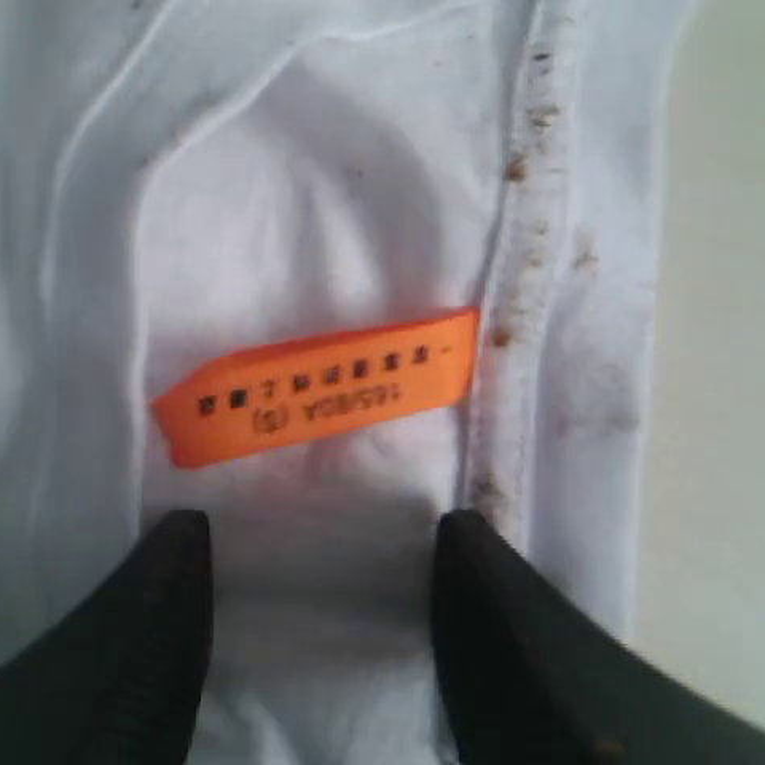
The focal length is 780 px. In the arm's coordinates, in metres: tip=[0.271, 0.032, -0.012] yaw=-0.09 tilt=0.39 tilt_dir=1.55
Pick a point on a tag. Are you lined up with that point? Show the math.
Tag: at (314, 386)
Where the gripper would land: (329, 567)
Error right in the picture: about -0.003 m
Error up in the picture: about 0.028 m
Picture right, in the arm's axes = (cos(yaw), sin(yaw)) = (cos(-0.09), sin(-0.09)) = (0.996, -0.090)
Picture up, in the arm's axes = (-sin(yaw), cos(yaw)) = (0.090, 0.996)
Move = error right * picture right + error up * picture up = -0.003 * (0.996, -0.090) + 0.028 * (0.090, 0.996) = (0.000, 0.028) m
New position = tip + move = (0.271, 0.032) + (0.000, 0.028) = (0.271, 0.060) m
Distance to move = sqrt(0.000^2 + 0.028^2) = 0.028 m
Lined up (within 0.02 m)? 0.028 >= 0.02, so no
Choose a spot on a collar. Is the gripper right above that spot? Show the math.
Collar: at (521, 287)
Where the gripper would land: (329, 567)
Error right in the picture: about 0.029 m
Error up in the picture: about 0.044 m
Picture right, in the arm's axes = (cos(yaw), sin(yaw)) = (cos(-0.09), sin(-0.09)) = (0.996, -0.090)
Picture up, in the arm's axes = (-sin(yaw), cos(yaw)) = (0.090, 0.996)
Move = error right * picture right + error up * picture up = 0.029 * (0.996, -0.090) + 0.044 * (0.090, 0.996) = (0.033, 0.041) m
New position = tip + move = (0.271, 0.032) + (0.033, 0.041) = (0.304, 0.073) m
Distance to move = sqrt(0.033^2 + 0.041^2) = 0.053 m
Lined up (within 0.02 m)? 0.053 >= 0.02, so no
